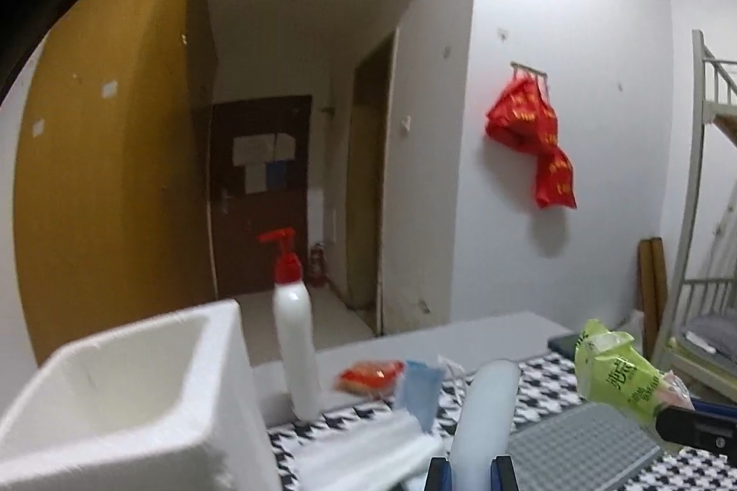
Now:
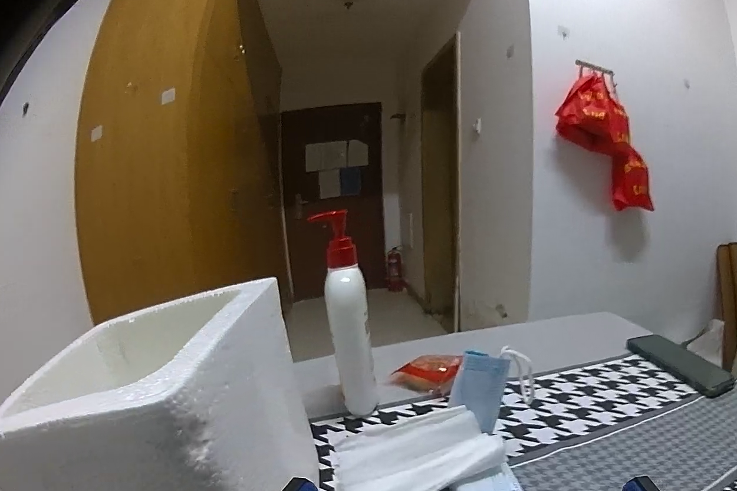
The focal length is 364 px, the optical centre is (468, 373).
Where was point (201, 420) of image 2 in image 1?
[225, 452]
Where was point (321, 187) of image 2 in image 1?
[246, 182]
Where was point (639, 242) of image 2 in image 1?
[560, 238]
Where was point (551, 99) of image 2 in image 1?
[483, 100]
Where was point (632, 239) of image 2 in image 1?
[554, 236]
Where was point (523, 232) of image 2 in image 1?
[447, 230]
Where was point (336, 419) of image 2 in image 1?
[287, 426]
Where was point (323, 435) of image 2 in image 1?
[277, 442]
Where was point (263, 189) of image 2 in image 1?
[191, 185]
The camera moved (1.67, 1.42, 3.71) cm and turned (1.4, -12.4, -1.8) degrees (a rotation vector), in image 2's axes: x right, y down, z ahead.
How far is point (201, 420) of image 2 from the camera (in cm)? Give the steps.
In image 1: (225, 452)
Lens distortion: too large to triangulate
Depth by eye ≈ 9.1 cm
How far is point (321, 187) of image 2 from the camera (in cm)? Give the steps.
In image 1: (246, 182)
Lens distortion: too large to triangulate
Depth by eye ≈ 305.0 cm
